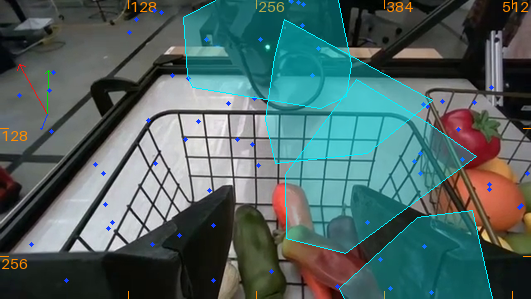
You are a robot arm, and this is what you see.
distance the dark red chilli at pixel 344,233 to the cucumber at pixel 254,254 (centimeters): 9.5
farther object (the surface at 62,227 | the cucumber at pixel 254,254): surface at 62,227
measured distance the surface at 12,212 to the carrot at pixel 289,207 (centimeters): 35.0
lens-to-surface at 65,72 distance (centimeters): 257.1
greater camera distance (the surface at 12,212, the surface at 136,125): surface at 136,125
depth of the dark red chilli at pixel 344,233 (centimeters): 28.1
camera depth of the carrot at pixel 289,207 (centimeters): 30.5
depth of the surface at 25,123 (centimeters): 196.1
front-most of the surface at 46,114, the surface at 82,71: surface at 46,114
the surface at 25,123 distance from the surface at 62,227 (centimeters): 225.9
